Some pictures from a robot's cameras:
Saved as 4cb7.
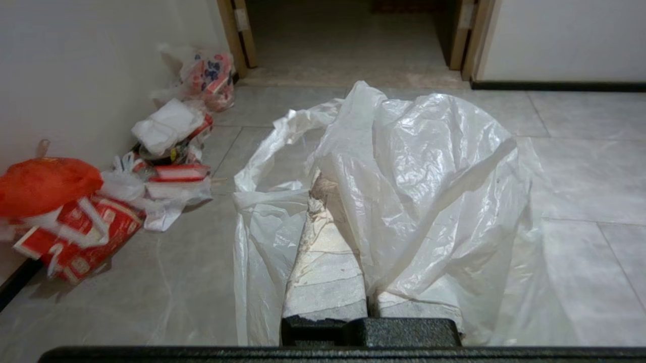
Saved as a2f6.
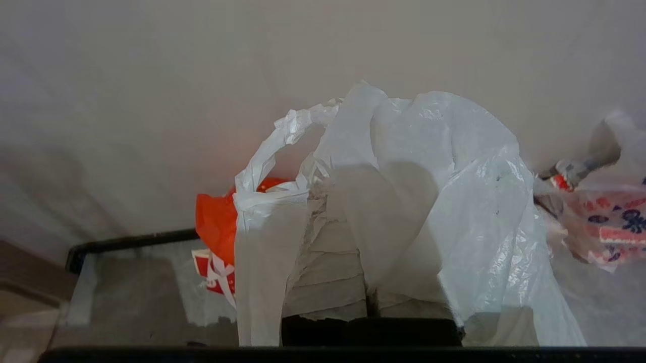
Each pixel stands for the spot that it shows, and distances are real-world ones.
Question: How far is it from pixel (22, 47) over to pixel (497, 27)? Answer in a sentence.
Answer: I get 0.697m.

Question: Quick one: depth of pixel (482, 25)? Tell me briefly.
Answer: 0.504m from the camera.

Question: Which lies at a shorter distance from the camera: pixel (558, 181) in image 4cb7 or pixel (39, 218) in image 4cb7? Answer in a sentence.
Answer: That would be pixel (39, 218) in image 4cb7.

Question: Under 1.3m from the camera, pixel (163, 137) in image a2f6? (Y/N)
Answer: Y

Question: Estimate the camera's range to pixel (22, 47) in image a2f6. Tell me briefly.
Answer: Close to 0.452m.

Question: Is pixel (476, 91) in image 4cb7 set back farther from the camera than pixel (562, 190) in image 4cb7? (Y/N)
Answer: Y

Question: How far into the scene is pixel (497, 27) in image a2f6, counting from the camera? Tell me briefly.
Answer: Depth: 0.510m.

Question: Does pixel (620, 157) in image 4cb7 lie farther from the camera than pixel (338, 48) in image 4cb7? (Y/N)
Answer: N

